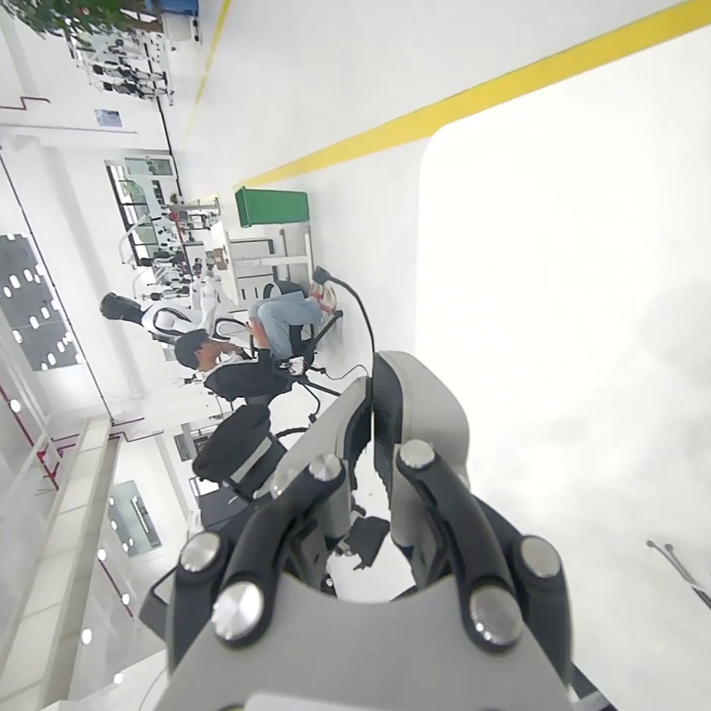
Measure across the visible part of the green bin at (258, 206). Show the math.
Real size ~ 48.8 cm
Edge pixels: (237, 208), (307, 201)
Size in the image = sqrt((307 - 237)**2 + (208 - 201)**2) = 70 px
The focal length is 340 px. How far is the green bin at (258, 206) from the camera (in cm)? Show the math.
Distance from the camera = focal length * real size / size in the image = 340 * 48.8 / 70 = 237.0 cm
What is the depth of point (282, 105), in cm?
248.1
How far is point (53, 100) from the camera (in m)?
5.25
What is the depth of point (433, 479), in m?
0.08
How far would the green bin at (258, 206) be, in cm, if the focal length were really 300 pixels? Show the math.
Distance from the camera = focal length * real size / size in the image = 300 * 48.8 / 70 = 209.1 cm
